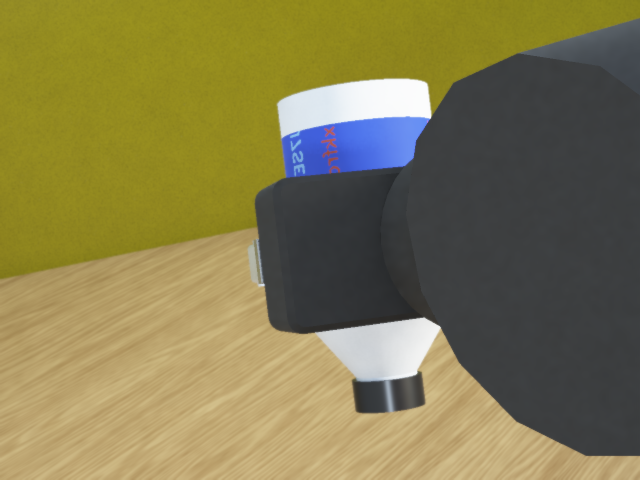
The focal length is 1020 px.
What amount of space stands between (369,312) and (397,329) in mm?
89

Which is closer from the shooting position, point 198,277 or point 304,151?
point 304,151

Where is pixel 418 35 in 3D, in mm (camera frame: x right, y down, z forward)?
(287, -597, 2974)

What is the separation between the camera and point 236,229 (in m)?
2.97

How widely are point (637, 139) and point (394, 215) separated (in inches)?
5.50

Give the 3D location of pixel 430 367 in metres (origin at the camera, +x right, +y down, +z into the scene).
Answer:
(0.233, 0.269, 2.152)

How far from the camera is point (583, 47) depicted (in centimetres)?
18.6

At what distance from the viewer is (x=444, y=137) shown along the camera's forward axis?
0.21m

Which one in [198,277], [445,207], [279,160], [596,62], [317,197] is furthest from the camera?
[279,160]

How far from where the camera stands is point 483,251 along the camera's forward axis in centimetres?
20.8

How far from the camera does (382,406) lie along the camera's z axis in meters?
0.42

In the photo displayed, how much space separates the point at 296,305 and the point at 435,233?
0.339 feet

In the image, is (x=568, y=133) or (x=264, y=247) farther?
(x=264, y=247)

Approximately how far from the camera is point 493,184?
0.20 m

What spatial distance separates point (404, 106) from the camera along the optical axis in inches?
16.12

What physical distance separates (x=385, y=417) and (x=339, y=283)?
5.594 ft

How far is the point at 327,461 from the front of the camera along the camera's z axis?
73.33 inches

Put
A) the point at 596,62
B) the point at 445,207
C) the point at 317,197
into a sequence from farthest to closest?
the point at 317,197 → the point at 445,207 → the point at 596,62

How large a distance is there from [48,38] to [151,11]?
0.28m

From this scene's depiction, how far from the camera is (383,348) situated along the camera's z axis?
411mm

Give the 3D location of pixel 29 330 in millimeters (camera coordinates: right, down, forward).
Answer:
(-703, 219, 2466)

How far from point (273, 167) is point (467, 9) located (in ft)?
2.42

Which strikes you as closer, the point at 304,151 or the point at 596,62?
the point at 596,62
